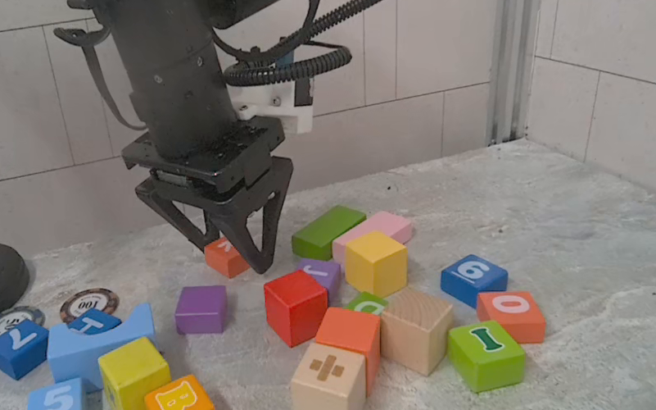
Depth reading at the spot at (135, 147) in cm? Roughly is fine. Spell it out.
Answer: thirty-six centimetres
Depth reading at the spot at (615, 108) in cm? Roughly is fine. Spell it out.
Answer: fifty-six centimetres
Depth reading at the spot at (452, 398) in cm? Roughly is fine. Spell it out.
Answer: thirty-two centimetres
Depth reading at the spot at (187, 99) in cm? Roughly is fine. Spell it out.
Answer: twenty-eight centimetres
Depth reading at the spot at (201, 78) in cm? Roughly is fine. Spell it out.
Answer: twenty-eight centimetres
